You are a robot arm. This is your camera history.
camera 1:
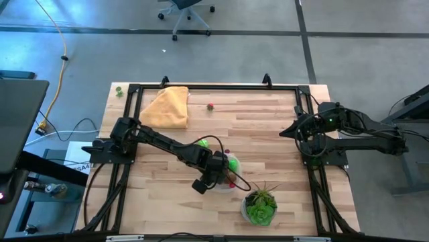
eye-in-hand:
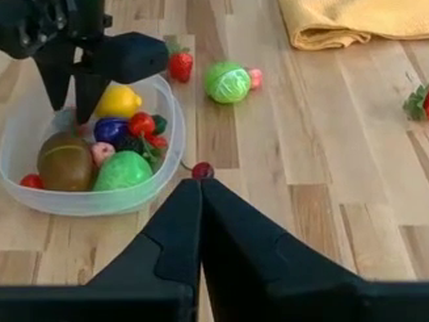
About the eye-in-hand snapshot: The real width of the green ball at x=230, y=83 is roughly 5.0cm.
